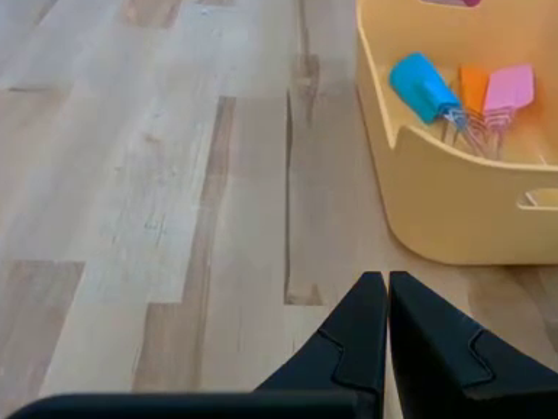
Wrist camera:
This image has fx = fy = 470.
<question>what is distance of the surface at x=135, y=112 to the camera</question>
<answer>It's roughly 29.8 centimetres from the lens.</answer>
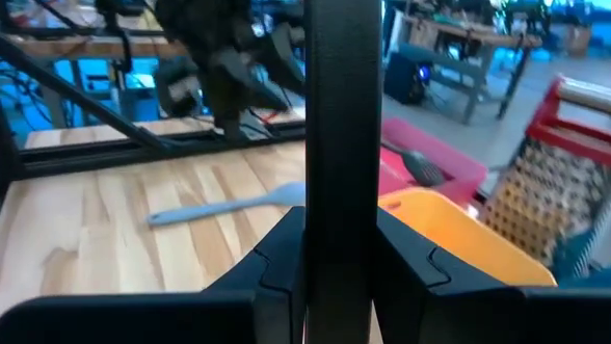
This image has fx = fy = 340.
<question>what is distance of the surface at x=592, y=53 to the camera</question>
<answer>It's roughly 392.2 centimetres from the lens.</answer>
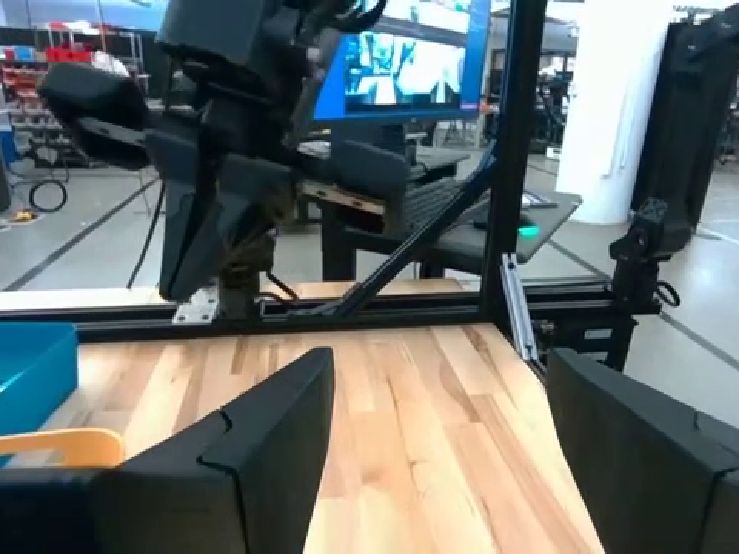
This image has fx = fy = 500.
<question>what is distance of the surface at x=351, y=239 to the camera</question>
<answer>It's roughly 98.8 centimetres from the lens.</answer>
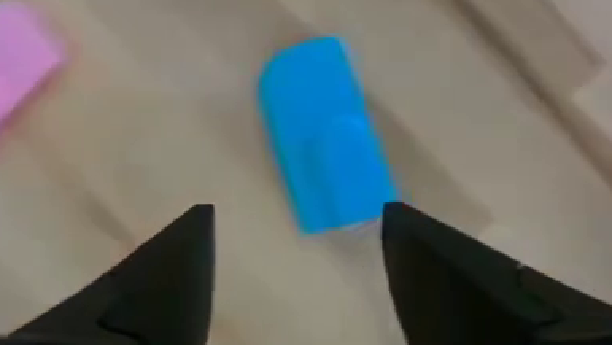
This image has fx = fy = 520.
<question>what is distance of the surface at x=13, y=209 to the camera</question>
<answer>It's roughly 17.5 centimetres from the lens.</answer>
